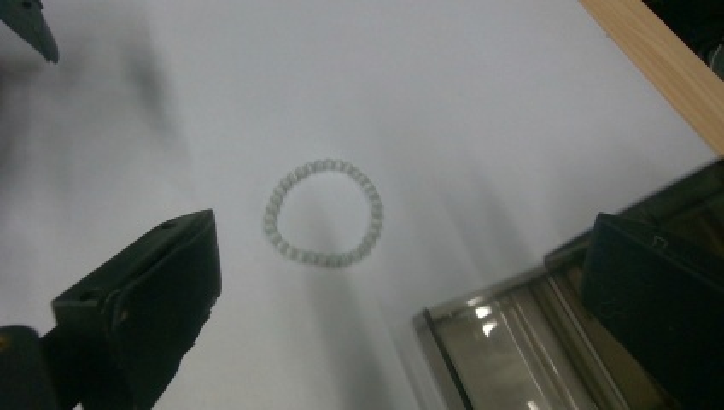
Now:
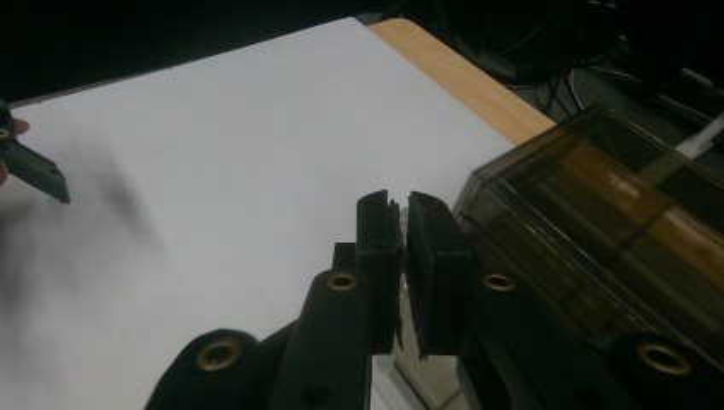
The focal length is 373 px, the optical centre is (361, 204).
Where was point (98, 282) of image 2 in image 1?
[97, 184]
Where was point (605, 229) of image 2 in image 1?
out of view
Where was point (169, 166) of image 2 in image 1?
[215, 51]
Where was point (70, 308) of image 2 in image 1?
[57, 209]
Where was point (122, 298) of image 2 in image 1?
[121, 211]
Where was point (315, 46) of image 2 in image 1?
out of view
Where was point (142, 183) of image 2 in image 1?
[177, 67]
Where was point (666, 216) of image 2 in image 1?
out of view
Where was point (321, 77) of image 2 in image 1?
out of view
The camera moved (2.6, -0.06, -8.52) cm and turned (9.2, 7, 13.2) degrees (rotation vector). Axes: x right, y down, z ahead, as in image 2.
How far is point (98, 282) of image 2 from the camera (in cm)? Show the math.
Same point in image 1: (97, 184)
Lens distortion: small
Without the rotation = (97, 184) rotated by (-9.2, -7, -13.2) degrees = (26, 319)
Shift in x = 26 - 98 = -72 px
Pixels from centre = 26 - 361 = -335 px
Depth = (focal length · move right - pixels from centre · move ahead) / shift = (373 · 2.6 - (-335) · (-8.52)) / (-72) = (969.8 - 2854.2) / (-72) = -1884.4 / (-72) = 26.2 cm
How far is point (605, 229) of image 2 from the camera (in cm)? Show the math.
Same point in image 1: out of view, so can't triangulate
Depth by eye ≈ 28.0 cm
